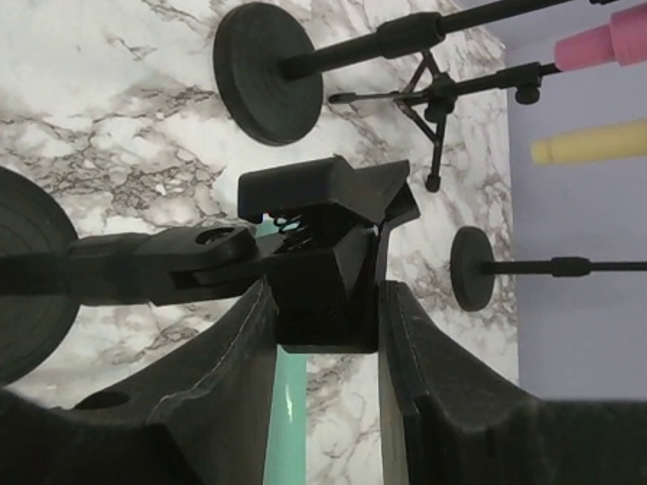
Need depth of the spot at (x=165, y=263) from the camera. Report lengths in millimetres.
165
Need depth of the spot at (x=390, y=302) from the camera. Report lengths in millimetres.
127
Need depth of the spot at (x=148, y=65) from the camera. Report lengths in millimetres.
360
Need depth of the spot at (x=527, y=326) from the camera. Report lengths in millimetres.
888
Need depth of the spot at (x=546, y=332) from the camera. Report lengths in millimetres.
870
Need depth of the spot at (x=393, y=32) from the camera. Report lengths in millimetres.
363
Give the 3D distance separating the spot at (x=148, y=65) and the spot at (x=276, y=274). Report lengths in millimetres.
273
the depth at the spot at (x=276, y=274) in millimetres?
135
